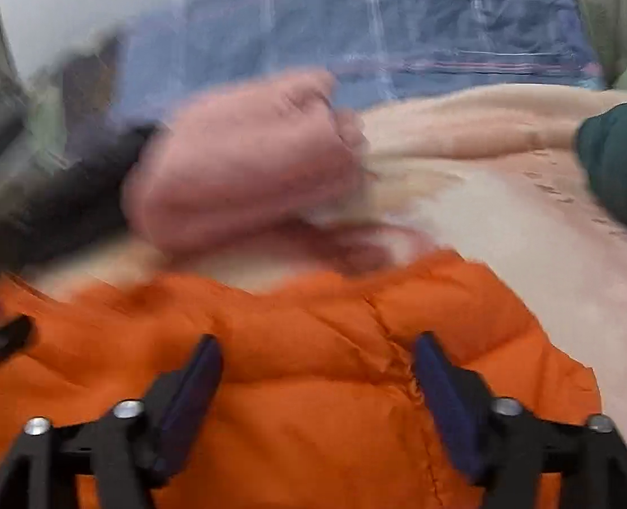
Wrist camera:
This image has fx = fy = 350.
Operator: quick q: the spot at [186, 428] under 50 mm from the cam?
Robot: no
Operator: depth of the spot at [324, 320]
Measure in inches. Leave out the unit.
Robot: 5.4
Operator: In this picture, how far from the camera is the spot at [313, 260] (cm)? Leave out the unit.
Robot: 26.7
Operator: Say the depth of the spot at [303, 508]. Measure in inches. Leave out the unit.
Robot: 3.7
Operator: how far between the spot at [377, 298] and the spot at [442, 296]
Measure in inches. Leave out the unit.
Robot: 1.1
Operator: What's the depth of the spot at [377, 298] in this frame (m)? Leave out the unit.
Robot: 0.144
